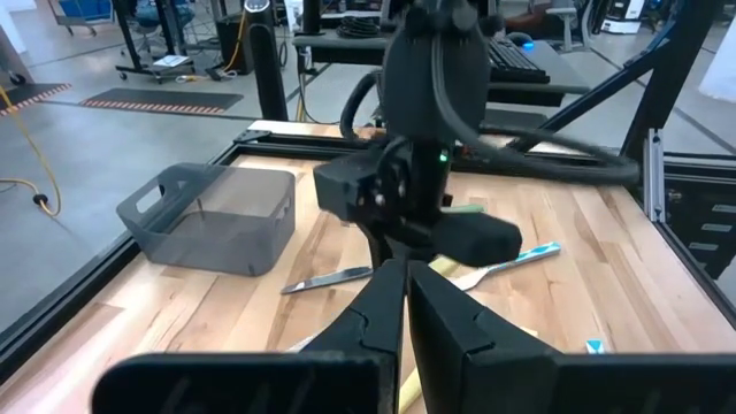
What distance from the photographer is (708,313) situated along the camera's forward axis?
16.52 inches

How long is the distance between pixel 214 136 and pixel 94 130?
3.433ft

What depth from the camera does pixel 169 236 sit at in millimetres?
444

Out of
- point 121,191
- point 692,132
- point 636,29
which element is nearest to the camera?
point 121,191

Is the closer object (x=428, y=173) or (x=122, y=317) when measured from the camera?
(x=428, y=173)

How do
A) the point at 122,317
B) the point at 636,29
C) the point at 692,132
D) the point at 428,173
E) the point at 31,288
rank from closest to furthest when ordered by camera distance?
the point at 428,173, the point at 122,317, the point at 31,288, the point at 692,132, the point at 636,29

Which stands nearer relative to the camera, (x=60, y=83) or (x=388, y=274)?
(x=388, y=274)

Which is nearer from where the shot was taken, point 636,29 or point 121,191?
point 121,191

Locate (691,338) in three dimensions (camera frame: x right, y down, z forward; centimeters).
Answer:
(34.0, 13.6, 39.1)

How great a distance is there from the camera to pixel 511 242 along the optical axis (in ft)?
0.832

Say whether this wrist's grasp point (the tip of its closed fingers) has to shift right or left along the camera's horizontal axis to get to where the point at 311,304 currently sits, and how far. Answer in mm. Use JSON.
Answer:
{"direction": "left", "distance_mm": 80}

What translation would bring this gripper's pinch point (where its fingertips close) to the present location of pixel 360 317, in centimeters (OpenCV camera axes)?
(-1.2, 0.1, -4.1)

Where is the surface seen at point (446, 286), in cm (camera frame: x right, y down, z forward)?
(1.7, 1.8, 8.6)

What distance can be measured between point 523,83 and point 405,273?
999 millimetres

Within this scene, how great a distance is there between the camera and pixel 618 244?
52.0 centimetres

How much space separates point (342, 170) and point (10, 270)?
7.391ft

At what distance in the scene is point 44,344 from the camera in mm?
381

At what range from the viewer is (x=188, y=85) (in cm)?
401.5

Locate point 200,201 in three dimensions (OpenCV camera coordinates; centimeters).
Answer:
(-26.9, -1.4, 58.6)

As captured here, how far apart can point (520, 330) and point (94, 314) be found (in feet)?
1.620

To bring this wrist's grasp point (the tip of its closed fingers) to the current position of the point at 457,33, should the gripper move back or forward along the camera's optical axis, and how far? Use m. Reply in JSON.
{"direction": "forward", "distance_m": 0.089}

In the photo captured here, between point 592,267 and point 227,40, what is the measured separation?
472.2 cm

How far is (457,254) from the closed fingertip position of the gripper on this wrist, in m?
0.141

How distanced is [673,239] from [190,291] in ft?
2.146

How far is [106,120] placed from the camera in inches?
127.03

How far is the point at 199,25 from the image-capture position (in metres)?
4.838

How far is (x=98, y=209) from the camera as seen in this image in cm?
213.6
